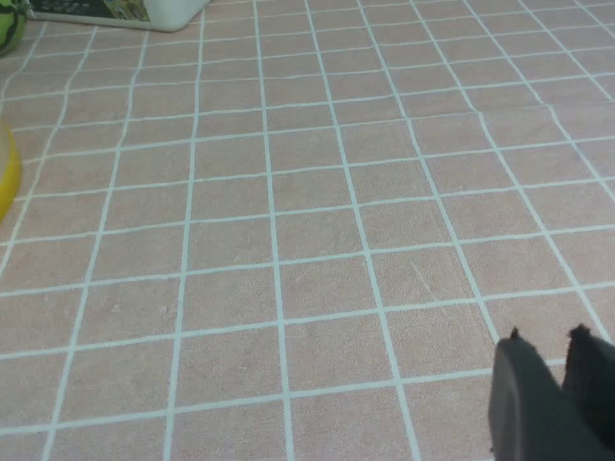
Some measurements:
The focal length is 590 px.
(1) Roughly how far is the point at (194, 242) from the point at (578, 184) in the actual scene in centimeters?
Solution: around 22.8 centimeters
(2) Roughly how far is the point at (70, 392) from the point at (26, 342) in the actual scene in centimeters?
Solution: around 4.2 centimeters
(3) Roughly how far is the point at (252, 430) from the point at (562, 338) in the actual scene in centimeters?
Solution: around 14.8 centimeters
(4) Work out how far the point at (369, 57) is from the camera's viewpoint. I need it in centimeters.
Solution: around 47.7 centimeters
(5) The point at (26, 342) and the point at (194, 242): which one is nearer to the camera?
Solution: the point at (26, 342)
